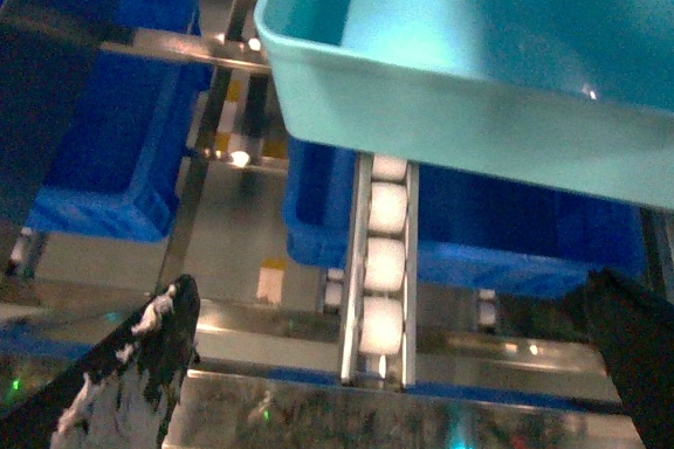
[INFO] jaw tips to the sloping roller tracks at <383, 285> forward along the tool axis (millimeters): 127
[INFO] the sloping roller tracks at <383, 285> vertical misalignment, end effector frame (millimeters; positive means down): 118
